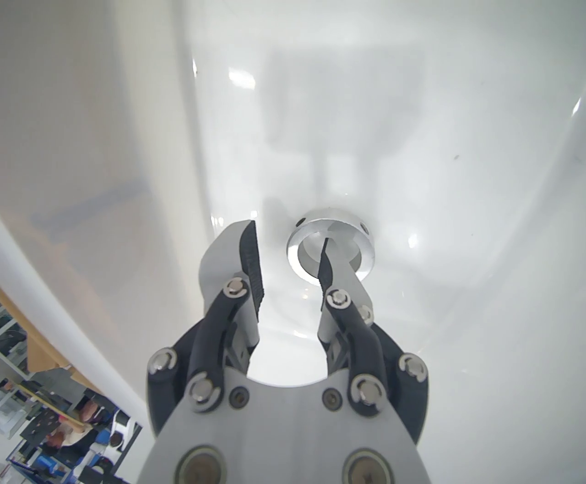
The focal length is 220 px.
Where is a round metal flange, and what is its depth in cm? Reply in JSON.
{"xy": [322, 224], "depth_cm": 12.2}
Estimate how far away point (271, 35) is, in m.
0.090
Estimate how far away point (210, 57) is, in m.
0.099
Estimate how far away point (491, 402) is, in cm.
17.7
